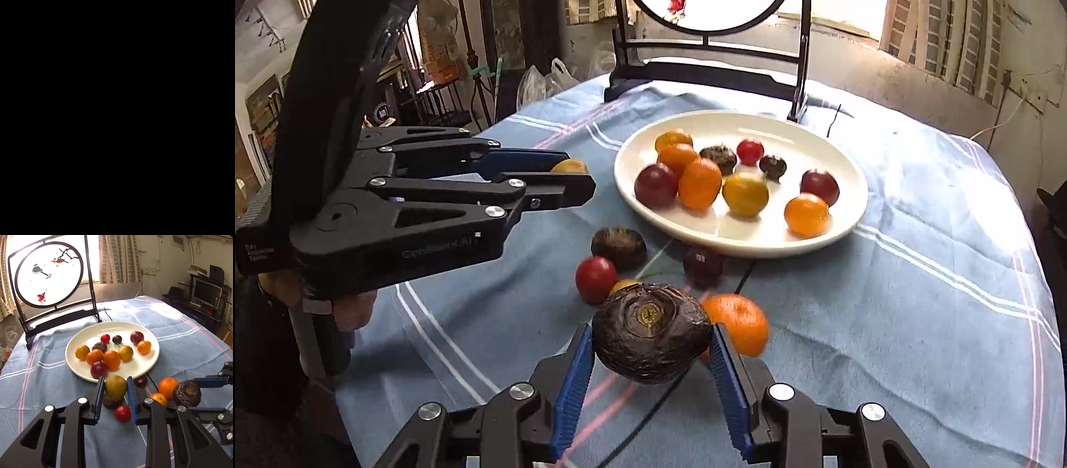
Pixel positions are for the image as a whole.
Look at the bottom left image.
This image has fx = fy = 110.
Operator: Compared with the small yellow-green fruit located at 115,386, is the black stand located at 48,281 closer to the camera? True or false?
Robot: False
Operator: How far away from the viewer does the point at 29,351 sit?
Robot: 35.1 cm
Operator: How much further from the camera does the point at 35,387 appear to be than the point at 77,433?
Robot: 16.8 cm
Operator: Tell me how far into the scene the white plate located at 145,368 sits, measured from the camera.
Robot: 22.7 cm
